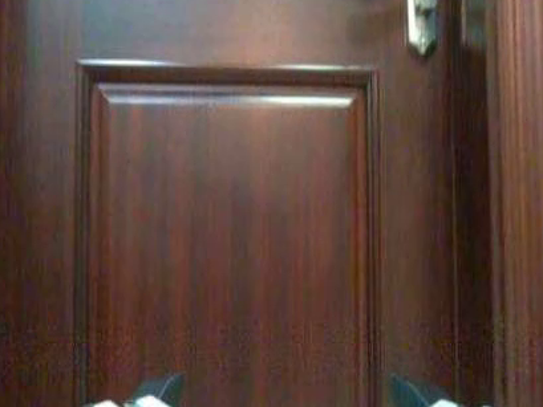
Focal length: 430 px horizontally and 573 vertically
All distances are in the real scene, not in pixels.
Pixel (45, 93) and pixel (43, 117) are 2.7 cm apart.
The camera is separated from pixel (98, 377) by 60.5 cm.
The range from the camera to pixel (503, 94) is 57.9 cm.
